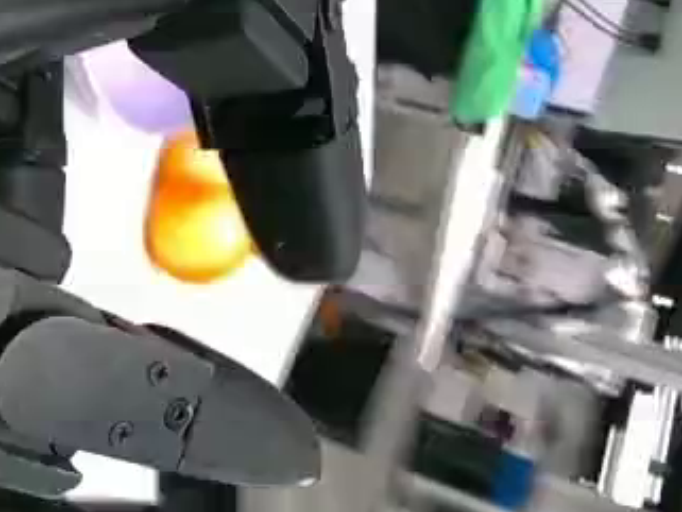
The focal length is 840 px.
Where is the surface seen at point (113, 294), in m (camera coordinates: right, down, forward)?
(-0.116, 0.020, 0.417)

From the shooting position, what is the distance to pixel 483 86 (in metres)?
1.006

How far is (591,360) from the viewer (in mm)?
2294

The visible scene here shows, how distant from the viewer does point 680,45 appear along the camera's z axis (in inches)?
57.11

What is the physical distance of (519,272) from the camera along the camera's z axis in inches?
119.31

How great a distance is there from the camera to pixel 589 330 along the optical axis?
7.498 ft

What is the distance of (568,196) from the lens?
109.14 inches

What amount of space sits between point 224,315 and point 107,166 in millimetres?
227

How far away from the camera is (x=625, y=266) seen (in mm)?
2270

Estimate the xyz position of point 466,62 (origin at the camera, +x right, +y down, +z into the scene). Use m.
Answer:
(0.143, -0.227, 0.996)

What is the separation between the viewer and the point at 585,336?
2.279 m

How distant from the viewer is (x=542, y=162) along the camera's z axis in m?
2.752

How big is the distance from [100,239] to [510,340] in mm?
2084

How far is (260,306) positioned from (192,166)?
0.838 feet

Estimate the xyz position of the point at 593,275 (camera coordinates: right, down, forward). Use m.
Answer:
(0.811, 0.060, 2.870)
